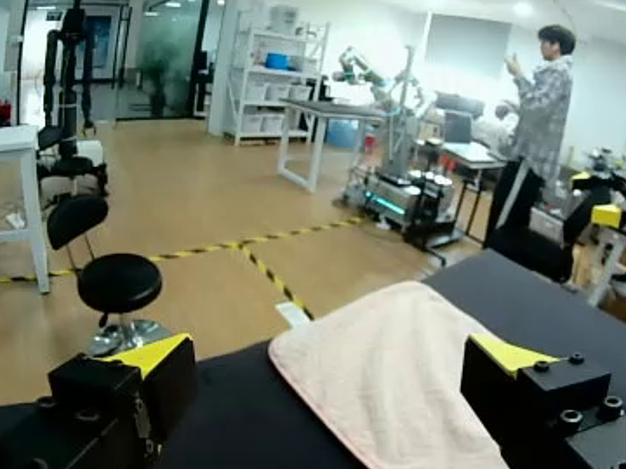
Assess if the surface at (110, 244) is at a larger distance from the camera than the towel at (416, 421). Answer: Yep.
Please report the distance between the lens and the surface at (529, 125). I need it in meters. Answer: Close to 1.76 m.
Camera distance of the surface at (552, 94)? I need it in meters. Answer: 1.61 m or so.
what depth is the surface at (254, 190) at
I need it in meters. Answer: The depth is 2.86 m.
